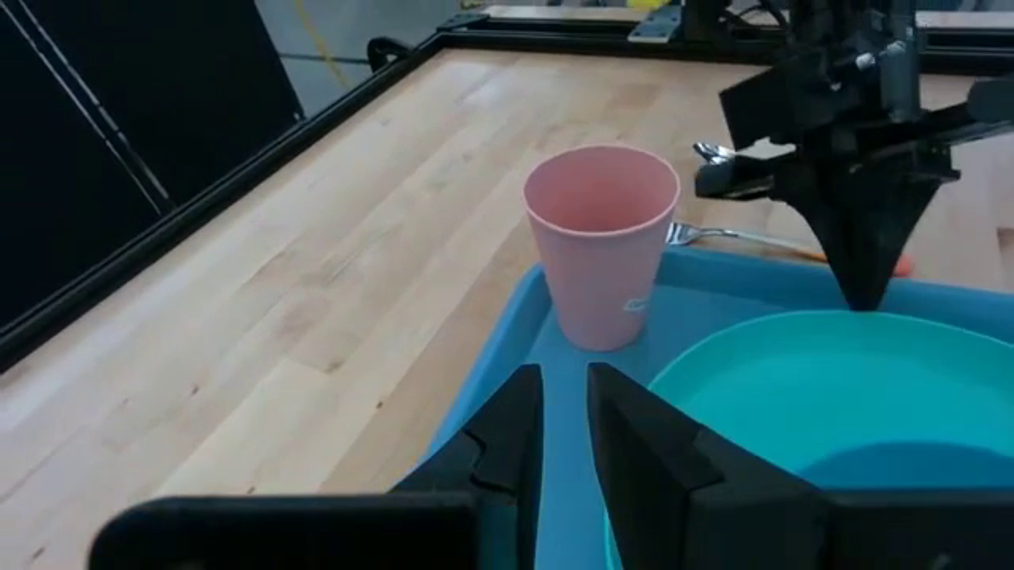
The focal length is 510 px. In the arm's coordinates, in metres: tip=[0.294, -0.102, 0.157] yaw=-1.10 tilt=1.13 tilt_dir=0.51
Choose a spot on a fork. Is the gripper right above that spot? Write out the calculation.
Fork: at (745, 238)
Where the gripper would land: below the picture
Gap right in the picture ≈ 0.149 m
Gap up in the picture ≈ 0.229 m
Picture right, in the arm's axes = (cos(yaw), sin(yaw)) = (cos(-1.10), sin(-1.10)) = (0.454, -0.891)
Picture up, in the arm's axes = (-sin(yaw), cos(yaw)) = (0.891, 0.454)
Move = gap right × picture right + gap up × picture up = 0.149 × (0.454, -0.891) + 0.229 × (0.891, 0.454) = (0.272, -0.029) m
Target = tip + move = (0.294, -0.102) + (0.272, -0.029) = (0.566, -0.131) m
Distance to move = √(0.272² + (-0.029)²) = 0.274 m
Lined up (within 0.02 m)? 0.274 ≥ 0.02, so no
